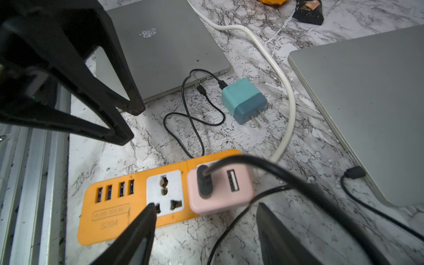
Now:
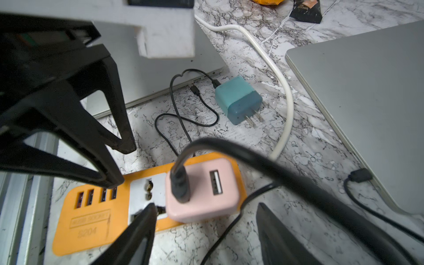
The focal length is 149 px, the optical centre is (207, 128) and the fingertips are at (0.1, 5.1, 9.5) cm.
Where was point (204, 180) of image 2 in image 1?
[223, 178]
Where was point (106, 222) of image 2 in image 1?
[126, 215]
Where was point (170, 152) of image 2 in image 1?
[179, 150]
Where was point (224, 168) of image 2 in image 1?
[240, 168]
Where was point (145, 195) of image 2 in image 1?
[161, 190]
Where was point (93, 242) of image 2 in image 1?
[116, 233]
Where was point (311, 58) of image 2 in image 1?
[313, 61]
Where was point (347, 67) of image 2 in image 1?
[347, 71]
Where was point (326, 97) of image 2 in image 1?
[326, 99]
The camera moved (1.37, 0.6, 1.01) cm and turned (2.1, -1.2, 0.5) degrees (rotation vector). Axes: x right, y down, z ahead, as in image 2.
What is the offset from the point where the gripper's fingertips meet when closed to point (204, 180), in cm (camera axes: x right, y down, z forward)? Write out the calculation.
Same point in image 1: (223, 178)
Lens distortion: small
Corrected for the turn = (223, 178) rotated by (-2.1, 1.2, -0.5) degrees = (227, 184)
Parallax in x = 227 - 204 = 23 px
Pixels from centre = 227 - 207 = 20 px
Depth = (focal length * move right - pixels from centre * move ahead) / parallax = (149 * 1.37 - 20 * 1.01) / 23 = (204.13 - 20.2) / 23 = 183.93 / 23 = 8.0 cm
Right of the camera ~ -0.1 cm
Down from the camera ~ 2.6 cm
Offset = (right, down, depth) - fingertips = (-0.1, 2.6, 8.0) - (0.1, 5.1, 9.5) = (-0.2, -2.5, -1.5) cm
Would closing now pinch that exact spot? no
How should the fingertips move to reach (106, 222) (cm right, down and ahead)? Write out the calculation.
Same point in image 1: (126, 215)
Lens distortion: small
Corrected for the turn = (126, 215) rotated by (-2.1, 1.2, -0.5) degrees = (129, 222)
Parallax in x = 129 - 106 = 23 px
Pixels from centre = 129 - 207 = -78 px
Depth = (focal length * move right - pixels from centre * move ahead) / parallax = (149 * 1.37 - (-78) * 1.01) / 23 = (204.13 - (-78.78)) / 23 = 282.91 / 23 = 12.3 cm
Right of the camera ~ -8.3 cm
Down from the camera ~ 7.3 cm
Offset = (right, down, depth) - fingertips = (-8.3, 7.3, 12.3) - (0.1, 5.1, 9.5) = (-8.4, 2.2, 2.8) cm
Would closing now pinch that exact spot? no
